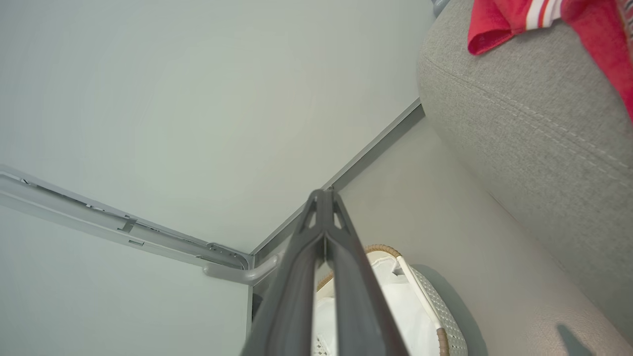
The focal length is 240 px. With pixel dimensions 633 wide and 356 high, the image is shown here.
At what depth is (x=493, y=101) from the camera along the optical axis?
0.207m

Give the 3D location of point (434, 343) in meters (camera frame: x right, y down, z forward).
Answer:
(0.182, 0.255, 0.364)

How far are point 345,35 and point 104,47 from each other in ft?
1.599

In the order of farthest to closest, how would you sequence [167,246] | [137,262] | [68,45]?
[167,246], [137,262], [68,45]

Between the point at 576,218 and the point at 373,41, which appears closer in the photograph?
the point at 576,218

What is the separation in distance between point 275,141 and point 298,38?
0.839ft

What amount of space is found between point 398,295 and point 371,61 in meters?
0.509

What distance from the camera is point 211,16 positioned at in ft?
1.523

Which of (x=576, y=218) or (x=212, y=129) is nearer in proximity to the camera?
(x=576, y=218)

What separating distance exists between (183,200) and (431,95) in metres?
0.707

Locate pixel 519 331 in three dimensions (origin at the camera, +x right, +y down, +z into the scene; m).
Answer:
(0.308, 0.233, 0.353)

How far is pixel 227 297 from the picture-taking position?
733 mm

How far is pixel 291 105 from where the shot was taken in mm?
603

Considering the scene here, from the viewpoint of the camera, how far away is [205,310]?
665 mm

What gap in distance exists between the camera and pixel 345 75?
578 mm

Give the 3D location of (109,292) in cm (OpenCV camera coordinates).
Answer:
(-48.0, 26.7, 54.2)

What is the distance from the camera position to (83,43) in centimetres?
44.3

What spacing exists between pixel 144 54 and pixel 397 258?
620mm

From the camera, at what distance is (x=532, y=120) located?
0.572ft

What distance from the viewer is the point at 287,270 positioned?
67 mm

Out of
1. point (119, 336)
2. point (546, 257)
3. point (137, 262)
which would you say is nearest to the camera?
point (546, 257)

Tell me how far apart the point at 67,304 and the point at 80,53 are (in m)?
0.513

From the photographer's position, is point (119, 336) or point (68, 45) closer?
point (68, 45)
